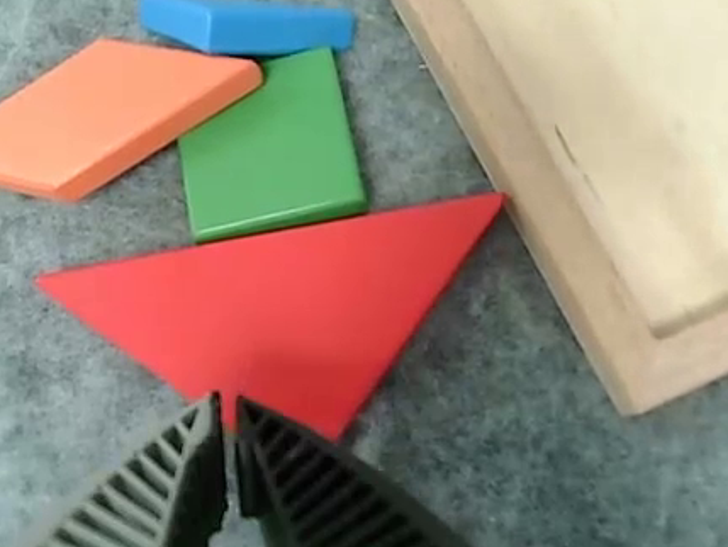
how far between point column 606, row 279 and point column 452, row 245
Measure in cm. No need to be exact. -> 3 centimetres
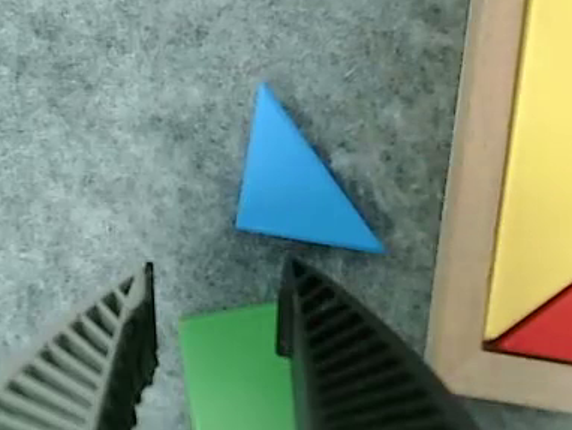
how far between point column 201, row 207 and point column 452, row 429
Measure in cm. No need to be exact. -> 9 centimetres
